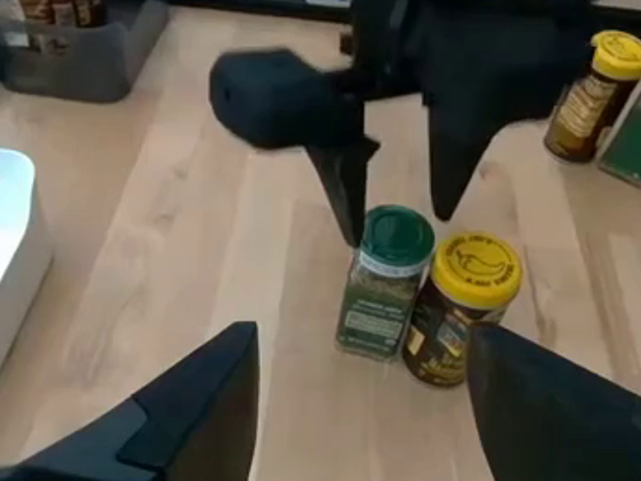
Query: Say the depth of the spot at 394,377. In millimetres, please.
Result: 403 millimetres.
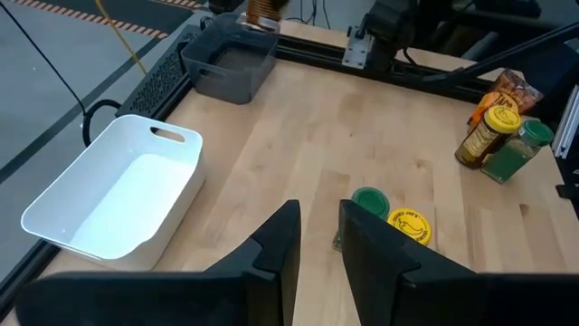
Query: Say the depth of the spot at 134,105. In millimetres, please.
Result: 535 millimetres.
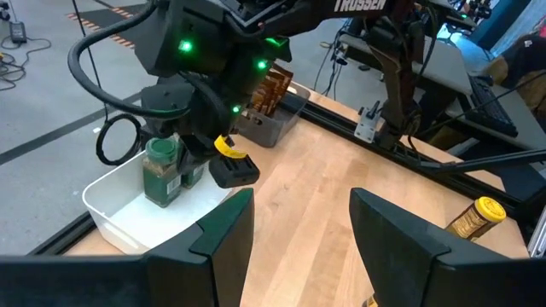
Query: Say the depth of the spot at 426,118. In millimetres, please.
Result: 982 millimetres.
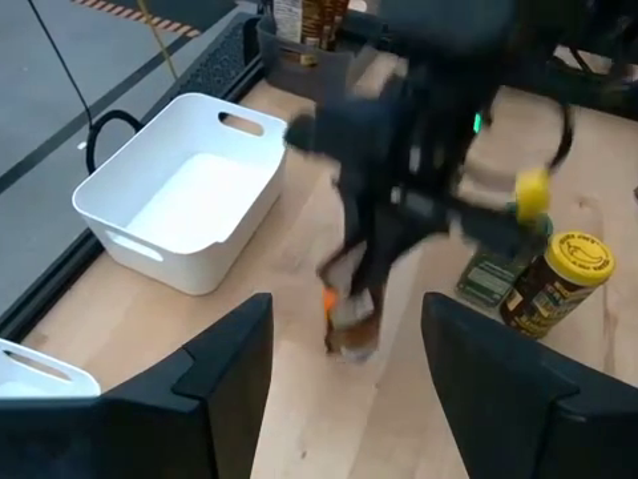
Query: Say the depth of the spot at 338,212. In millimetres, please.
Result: 492 millimetres.
